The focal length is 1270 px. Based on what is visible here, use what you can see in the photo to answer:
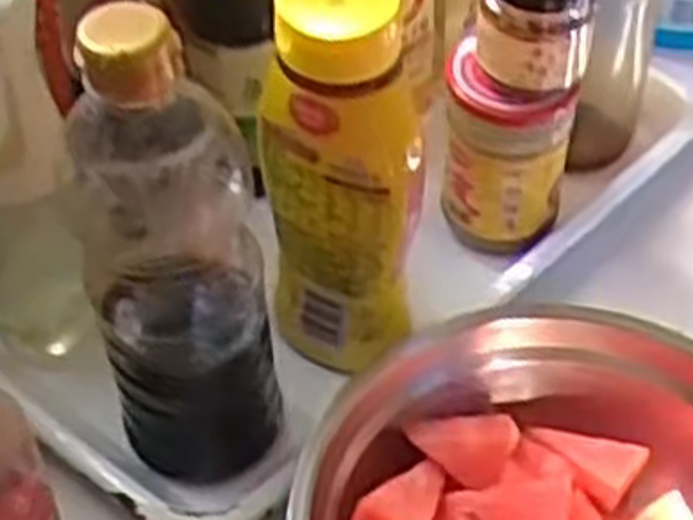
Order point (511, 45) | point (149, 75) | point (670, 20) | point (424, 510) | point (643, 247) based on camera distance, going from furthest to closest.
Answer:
1. point (670, 20)
2. point (643, 247)
3. point (511, 45)
4. point (424, 510)
5. point (149, 75)

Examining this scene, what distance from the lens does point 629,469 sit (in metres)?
0.594

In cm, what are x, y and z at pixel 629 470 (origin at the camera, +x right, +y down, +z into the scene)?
(13.4, 10.1, 59.4)

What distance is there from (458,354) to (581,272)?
0.391 ft

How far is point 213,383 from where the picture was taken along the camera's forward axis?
578mm

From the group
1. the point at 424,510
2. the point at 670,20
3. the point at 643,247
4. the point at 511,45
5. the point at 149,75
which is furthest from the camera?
the point at 670,20

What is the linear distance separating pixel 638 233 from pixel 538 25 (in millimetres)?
157

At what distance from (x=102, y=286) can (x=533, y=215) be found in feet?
0.851

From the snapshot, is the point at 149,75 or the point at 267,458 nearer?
the point at 149,75

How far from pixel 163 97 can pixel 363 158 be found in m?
0.104

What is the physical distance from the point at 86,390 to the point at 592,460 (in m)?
0.256

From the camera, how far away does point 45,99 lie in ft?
1.912

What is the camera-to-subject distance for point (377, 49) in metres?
0.525

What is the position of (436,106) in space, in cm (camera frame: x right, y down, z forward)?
(5.7, -9.7, 80.1)

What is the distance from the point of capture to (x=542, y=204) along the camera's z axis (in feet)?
2.309

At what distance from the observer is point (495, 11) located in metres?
0.617

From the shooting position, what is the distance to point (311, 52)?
53.0cm

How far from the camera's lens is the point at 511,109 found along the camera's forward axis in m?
0.637

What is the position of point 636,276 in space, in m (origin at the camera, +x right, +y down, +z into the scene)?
(0.163, 0.009, 0.705)

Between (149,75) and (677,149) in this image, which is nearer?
(149,75)

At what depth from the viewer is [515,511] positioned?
1.820 ft

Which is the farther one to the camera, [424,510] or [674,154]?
[674,154]

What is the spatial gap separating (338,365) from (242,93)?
157 millimetres
